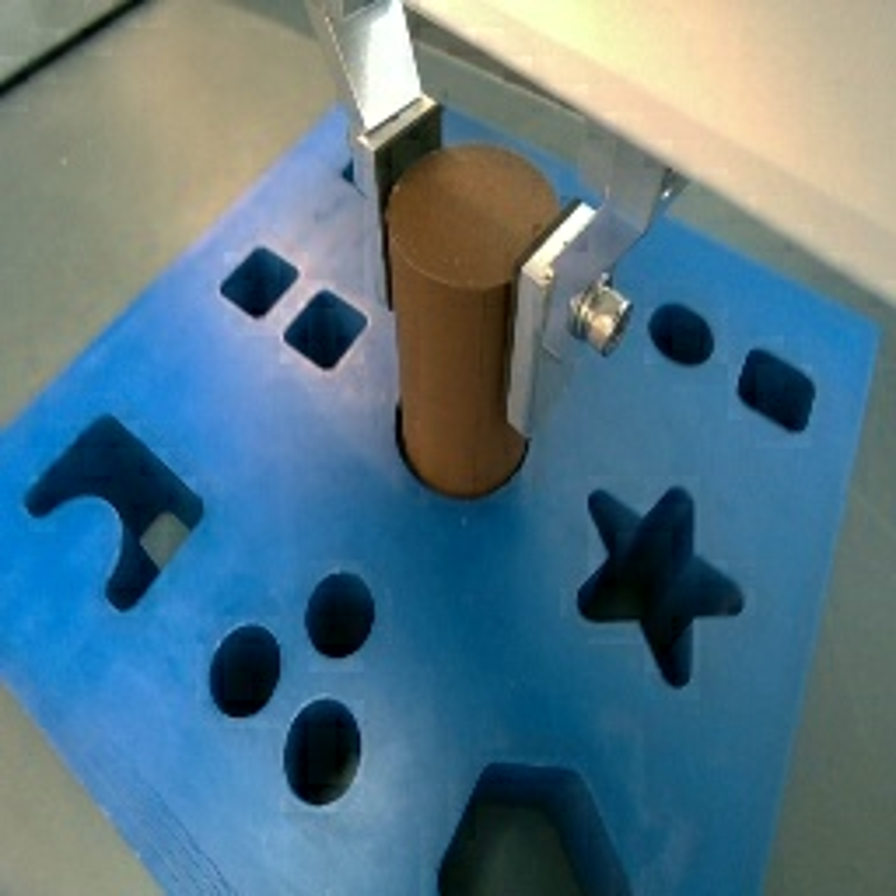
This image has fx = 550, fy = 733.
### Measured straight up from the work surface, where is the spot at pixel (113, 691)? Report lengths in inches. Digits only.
2.0

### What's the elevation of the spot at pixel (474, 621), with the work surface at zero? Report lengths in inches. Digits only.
2.0

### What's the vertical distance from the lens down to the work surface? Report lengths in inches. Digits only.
7.5

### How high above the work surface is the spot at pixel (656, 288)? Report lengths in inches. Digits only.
2.0

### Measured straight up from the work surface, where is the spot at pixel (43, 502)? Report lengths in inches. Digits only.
1.8

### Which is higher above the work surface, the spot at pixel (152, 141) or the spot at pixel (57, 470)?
spot at pixel (57, 470)

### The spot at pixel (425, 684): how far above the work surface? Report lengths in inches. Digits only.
2.0

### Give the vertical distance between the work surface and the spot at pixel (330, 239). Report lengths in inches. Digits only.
2.0

